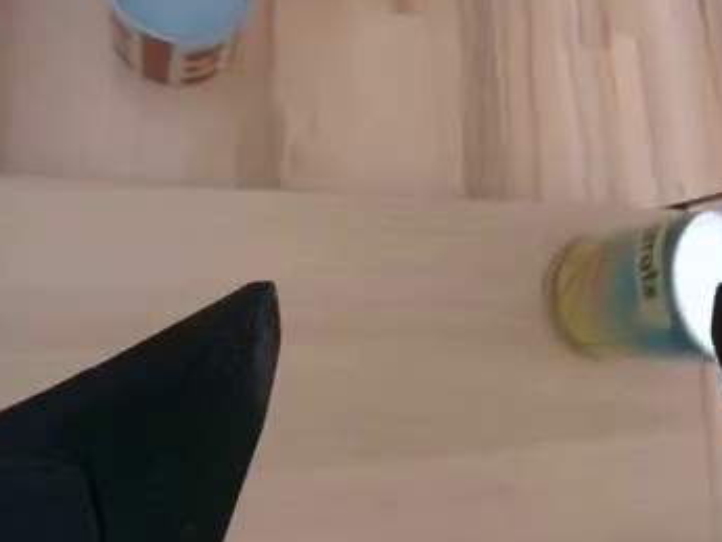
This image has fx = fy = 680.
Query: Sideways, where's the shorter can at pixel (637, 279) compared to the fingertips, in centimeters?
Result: The arm's lateral step to align the jaws with the shorter can at pixel (637, 279) is 7.4 cm right.
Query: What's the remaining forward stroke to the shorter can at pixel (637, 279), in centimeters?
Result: For the fingertips to be even with the shorter can at pixel (637, 279), the arm must advance 16.7 cm.
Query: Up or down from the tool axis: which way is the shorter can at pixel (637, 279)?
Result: In gripper coordinates, pointing straight at the shorter can at pixel (637, 279) requires the gripper to move down.
